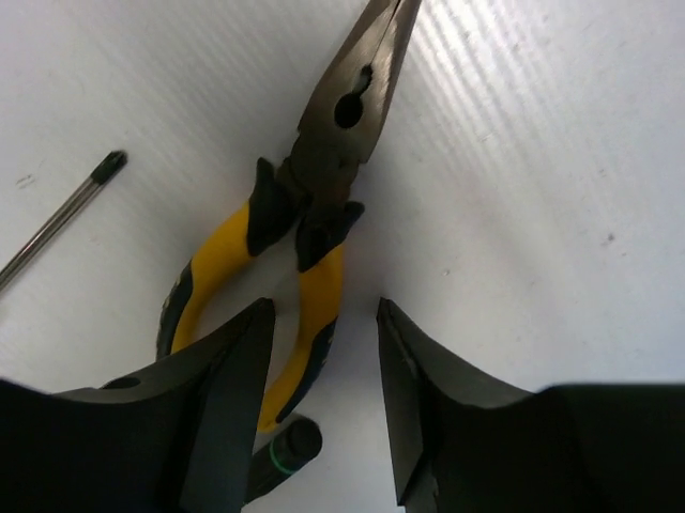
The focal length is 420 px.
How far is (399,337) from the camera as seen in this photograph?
106 millimetres

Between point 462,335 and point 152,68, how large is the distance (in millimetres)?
130

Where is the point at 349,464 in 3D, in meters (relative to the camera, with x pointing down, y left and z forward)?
(0.090, -0.003, 0.186)

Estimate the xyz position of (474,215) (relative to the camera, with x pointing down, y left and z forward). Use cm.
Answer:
(-1.5, -4.1, 13.1)

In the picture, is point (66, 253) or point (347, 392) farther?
point (347, 392)

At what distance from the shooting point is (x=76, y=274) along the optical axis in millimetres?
144

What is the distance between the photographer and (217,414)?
0.283 ft

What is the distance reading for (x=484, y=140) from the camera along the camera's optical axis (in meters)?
0.120

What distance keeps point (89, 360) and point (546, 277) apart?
0.564ft

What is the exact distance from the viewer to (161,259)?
0.140m

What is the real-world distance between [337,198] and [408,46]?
0.144 ft

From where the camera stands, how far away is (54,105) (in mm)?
118

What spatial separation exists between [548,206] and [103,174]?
0.137 meters

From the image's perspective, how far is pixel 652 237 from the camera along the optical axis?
133 millimetres

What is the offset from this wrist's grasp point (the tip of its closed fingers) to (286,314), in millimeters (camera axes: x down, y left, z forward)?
(2, 14, 0)

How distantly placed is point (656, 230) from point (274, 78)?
12.6 centimetres

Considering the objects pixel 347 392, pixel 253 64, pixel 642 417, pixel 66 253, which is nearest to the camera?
pixel 642 417

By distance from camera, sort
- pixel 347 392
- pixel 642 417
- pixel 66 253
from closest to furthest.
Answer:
1. pixel 642 417
2. pixel 66 253
3. pixel 347 392

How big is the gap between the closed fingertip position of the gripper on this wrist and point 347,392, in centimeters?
4.0

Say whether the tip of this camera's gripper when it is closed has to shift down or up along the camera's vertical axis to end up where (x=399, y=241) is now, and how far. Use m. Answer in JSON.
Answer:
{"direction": "up", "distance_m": 0.024}

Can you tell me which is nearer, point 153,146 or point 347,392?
point 153,146

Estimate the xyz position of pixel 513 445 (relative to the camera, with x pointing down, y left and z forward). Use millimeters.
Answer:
(19, -18, 44)

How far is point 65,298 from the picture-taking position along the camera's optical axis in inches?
5.85

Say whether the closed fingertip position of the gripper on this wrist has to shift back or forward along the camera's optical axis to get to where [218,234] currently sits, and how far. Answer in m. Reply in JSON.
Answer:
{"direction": "back", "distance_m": 0.024}

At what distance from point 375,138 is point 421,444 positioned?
0.075 metres

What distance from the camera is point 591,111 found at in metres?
0.116

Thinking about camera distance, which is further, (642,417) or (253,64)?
(253,64)
